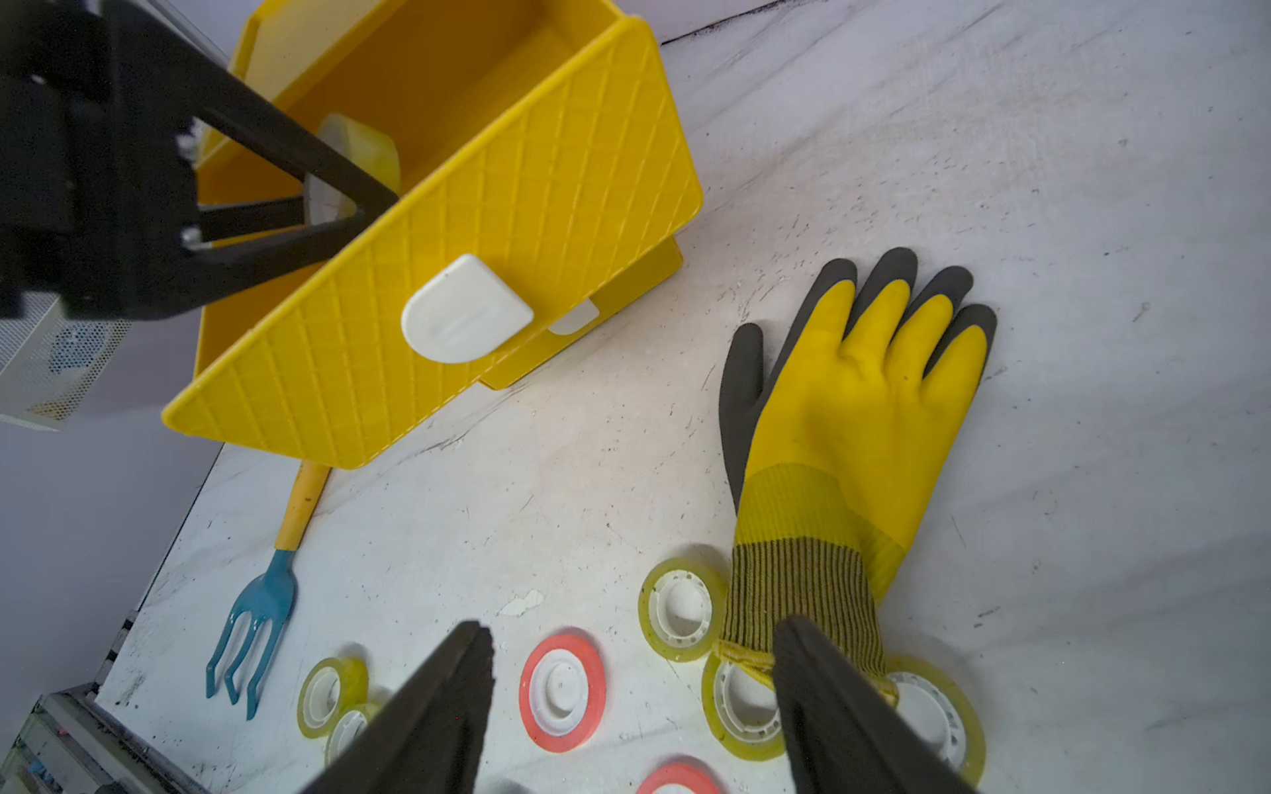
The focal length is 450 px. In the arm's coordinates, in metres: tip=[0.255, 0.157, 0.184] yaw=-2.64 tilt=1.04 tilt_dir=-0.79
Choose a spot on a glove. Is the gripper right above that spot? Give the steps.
Glove: at (852, 412)
Spot straight below the gripper: (747, 652)
Gap right in the image ≈ 0.062 m
Gap up in the image ≈ 0.101 m
Image right, in the arm's axes = (cos(yaw), sin(yaw)) = (cos(-2.64), sin(-2.64)) = (-0.877, -0.481)
Image up, in the arm's axes = (-sin(yaw), cos(yaw)) = (0.481, -0.877)
Move = gap right × image right + gap up × image up = 0.062 × (-0.877, -0.481) + 0.101 × (0.481, -0.877) = (-0.006, -0.118) m
New position = tip + move = (0.255, 0.157) + (-0.006, -0.118) = (0.249, 0.039) m
Length of the move = √((-0.006)² + (-0.118)²) = 0.118 m
Lined up (within 0.02 m)? 0.118 ≥ 0.02, so no
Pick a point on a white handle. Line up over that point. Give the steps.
White handle: at (467, 309)
Spot straight below the gripper: (747, 652)
Gap right in the image ≈ -0.051 m
Gap up in the image ≈ 0.088 m
Image right, in the arm's axes = (cos(yaw), sin(yaw)) = (cos(-2.64), sin(-2.64)) = (-0.877, -0.481)
Image up, in the arm's axes = (-sin(yaw), cos(yaw)) = (0.481, -0.877)
Move = gap right × image right + gap up × image up = -0.051 × (-0.877, -0.481) + 0.088 × (0.481, -0.877) = (0.087, -0.053) m
New position = tip + move = (0.255, 0.157) + (0.087, -0.053) = (0.342, 0.104) m
Length of the move = √(0.087² + (-0.053)²) = 0.102 m
Lined up before the move (within 0.02 m)? 0.102 ≥ 0.02, so no
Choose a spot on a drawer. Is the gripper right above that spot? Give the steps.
Drawer: at (515, 173)
Spot straight below the gripper: (747, 652)
Gap right in the image ≈ -0.020 m
Gap up in the image ≈ 0.110 m
Image right, in the arm's axes = (cos(yaw), sin(yaw)) = (cos(-2.64), sin(-2.64)) = (-0.877, -0.481)
Image up, in the arm's axes = (-sin(yaw), cos(yaw)) = (0.481, -0.877)
Move = gap right × image right + gap up × image up = -0.020 × (-0.877, -0.481) + 0.110 × (0.481, -0.877) = (0.070, -0.087) m
New position = tip + move = (0.255, 0.157) + (0.070, -0.087) = (0.325, 0.070) m
Length of the move = √(0.070² + (-0.087)²) = 0.112 m
Lined up (within 0.02 m)? 0.112 ≥ 0.02, so no
